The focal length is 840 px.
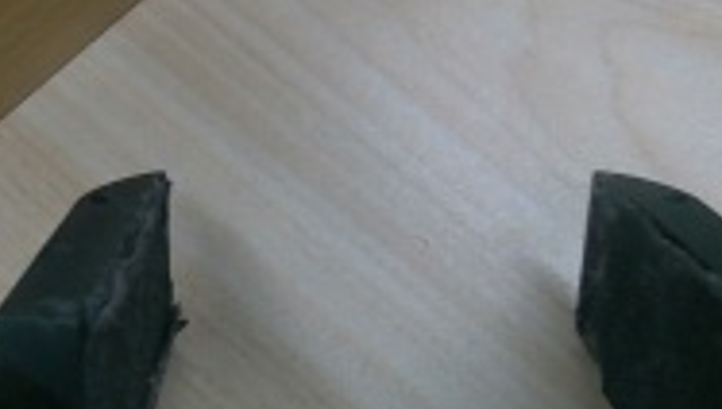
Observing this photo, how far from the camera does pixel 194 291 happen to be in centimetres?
11.2

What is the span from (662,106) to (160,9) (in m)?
0.078

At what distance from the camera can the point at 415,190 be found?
11.9cm

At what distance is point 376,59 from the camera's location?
128 millimetres

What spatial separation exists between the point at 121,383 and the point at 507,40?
3.22 inches

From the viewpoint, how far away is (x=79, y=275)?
70 millimetres

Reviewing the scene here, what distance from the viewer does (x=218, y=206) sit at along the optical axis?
117 mm

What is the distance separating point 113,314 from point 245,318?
4.0cm

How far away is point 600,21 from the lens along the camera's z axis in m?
0.132

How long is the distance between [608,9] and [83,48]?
82 mm

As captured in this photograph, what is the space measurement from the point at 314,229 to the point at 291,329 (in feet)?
0.047

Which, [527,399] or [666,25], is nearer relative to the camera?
[527,399]

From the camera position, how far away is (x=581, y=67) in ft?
0.421

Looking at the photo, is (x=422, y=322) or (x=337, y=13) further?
(x=337, y=13)

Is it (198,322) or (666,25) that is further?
(666,25)

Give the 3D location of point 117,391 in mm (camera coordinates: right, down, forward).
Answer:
(-22, 17, 73)

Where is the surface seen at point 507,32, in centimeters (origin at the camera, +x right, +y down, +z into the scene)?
(2.2, -2.7, 13.0)

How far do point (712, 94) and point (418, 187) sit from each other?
0.153 ft

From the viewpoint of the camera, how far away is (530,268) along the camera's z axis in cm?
11.5

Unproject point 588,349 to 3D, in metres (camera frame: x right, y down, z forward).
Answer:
(0.029, 0.018, 0.110)

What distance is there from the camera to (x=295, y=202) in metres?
0.118
